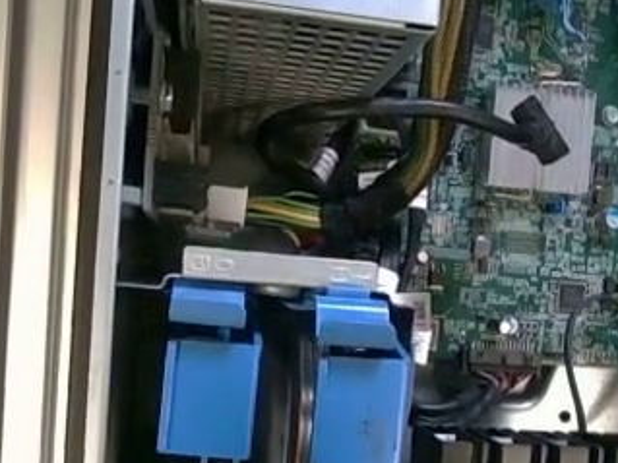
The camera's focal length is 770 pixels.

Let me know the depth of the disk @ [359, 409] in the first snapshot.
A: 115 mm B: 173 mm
B: 173 mm

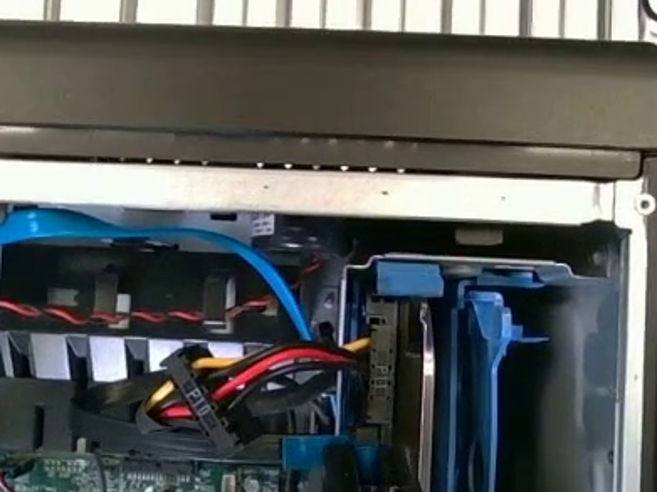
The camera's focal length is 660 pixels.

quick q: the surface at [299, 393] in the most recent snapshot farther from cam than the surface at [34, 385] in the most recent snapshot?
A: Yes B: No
B: No

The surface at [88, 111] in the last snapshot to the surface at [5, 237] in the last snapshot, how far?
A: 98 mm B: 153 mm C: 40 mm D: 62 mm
C: 40 mm

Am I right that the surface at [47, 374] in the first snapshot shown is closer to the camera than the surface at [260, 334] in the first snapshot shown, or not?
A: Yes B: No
B: No

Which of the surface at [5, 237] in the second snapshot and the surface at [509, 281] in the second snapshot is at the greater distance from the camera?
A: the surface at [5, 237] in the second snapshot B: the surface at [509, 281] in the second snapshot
B: the surface at [509, 281] in the second snapshot

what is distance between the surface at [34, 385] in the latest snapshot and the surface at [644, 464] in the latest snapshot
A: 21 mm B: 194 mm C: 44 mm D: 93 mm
B: 194 mm

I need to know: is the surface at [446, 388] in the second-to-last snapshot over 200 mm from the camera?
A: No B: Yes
B: Yes

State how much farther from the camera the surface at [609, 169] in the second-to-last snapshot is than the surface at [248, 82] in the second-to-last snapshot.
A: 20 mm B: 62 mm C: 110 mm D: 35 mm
C: 110 mm

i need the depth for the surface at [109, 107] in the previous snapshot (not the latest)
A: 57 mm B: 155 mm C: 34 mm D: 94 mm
B: 155 mm

